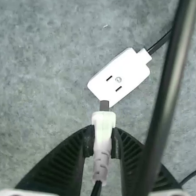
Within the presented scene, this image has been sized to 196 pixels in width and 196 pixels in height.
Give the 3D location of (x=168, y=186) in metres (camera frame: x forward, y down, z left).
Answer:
(0.079, 0.036, -0.029)

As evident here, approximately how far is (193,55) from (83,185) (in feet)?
0.641

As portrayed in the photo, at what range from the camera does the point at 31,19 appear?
0.172 meters

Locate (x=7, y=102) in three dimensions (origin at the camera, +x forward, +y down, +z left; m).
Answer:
(0.207, 0.004, 0.089)

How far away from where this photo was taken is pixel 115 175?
24.1 cm

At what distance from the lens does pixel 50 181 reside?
0.086m

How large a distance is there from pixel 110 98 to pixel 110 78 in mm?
19

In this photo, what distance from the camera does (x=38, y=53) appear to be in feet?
0.603

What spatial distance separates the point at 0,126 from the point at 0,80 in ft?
0.173

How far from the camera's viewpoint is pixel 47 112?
209mm

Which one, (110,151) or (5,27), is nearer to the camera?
(110,151)

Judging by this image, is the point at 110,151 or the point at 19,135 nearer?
the point at 110,151

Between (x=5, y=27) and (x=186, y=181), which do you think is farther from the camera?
(x=186, y=181)

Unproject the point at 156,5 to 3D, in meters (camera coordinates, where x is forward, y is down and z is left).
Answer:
(0.159, -0.074, -0.047)

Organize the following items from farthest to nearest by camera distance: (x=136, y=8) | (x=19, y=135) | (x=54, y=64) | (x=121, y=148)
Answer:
(x=19, y=135) → (x=54, y=64) → (x=136, y=8) → (x=121, y=148)

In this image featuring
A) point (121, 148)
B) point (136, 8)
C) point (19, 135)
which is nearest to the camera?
point (121, 148)

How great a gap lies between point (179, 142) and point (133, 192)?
0.156 metres

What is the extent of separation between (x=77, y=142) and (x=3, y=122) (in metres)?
0.132

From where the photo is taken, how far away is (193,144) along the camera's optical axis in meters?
0.213

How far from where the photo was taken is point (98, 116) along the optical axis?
5.44 inches

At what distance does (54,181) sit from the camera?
0.087 metres

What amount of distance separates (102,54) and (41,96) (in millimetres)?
73

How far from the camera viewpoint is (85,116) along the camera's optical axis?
0.208 metres
